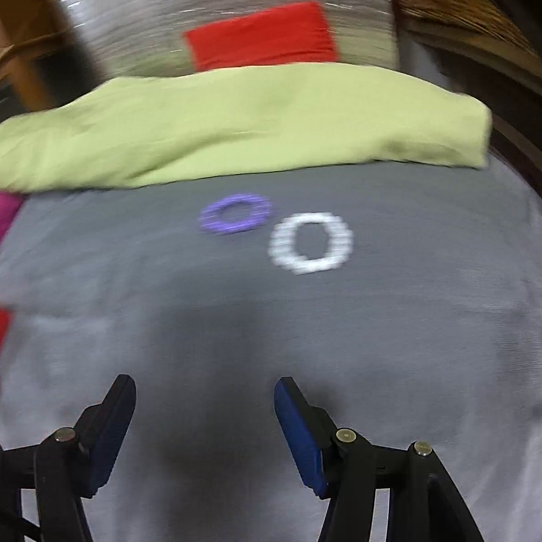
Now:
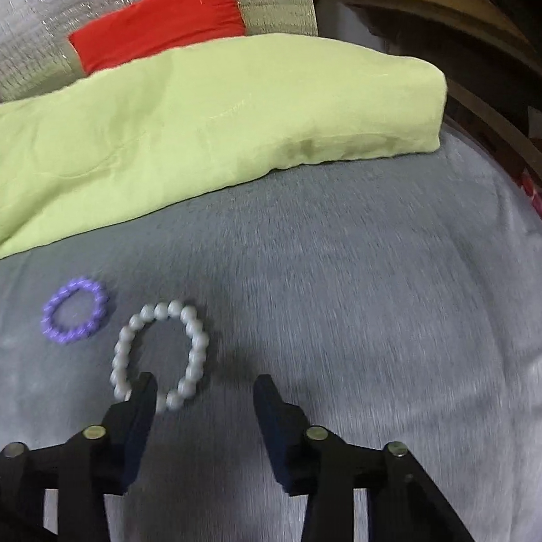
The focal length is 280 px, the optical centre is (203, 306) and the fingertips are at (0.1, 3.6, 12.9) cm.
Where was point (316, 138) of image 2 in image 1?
[402, 141]
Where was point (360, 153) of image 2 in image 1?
[430, 158]
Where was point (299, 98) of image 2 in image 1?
[391, 114]
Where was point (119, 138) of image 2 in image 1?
[265, 115]
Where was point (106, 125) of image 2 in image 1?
[253, 104]
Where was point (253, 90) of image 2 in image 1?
[361, 104]
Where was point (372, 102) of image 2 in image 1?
[438, 124]
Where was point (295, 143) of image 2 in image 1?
[387, 143]
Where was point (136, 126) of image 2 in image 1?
[277, 111]
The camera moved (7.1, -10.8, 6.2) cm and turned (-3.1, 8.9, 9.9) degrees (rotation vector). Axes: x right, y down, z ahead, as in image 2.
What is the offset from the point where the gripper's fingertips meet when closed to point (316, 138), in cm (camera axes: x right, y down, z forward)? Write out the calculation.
In image 1: (402, 141)
Lens distortion: too large to triangulate
Depth by eye ≈ 18.0 cm
Right of the camera ≈ 9.1 cm
Down from the camera ≈ -13.4 cm
Offset = (right, down, depth) - fingertips = (9.1, -13.4, 18.0) - (0.1, 3.6, 12.9) = (9.0, -17.0, 5.1) cm
Between the fingers? no
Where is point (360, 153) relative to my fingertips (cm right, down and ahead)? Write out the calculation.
In image 1: (430, 158)
Lens distortion: too large to triangulate
Depth by eye ≈ 19.5 cm
Right of the camera ≈ 14.2 cm
Down from the camera ≈ -13.8 cm
Offset = (right, down, depth) - fingertips = (14.2, -13.8, 19.5) - (0.1, 3.6, 12.9) = (14.1, -17.4, 6.6) cm
Between the fingers? no
